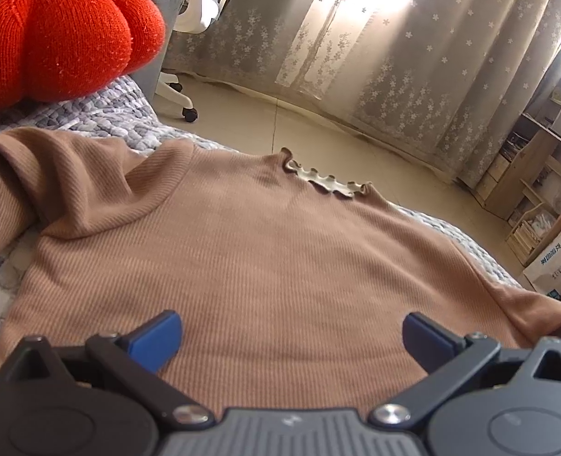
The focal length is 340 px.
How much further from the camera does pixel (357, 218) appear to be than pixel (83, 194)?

13.8cm

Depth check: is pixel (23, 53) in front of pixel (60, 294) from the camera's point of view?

no

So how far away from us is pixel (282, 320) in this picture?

17.9cm

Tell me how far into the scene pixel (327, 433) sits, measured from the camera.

5.4cm

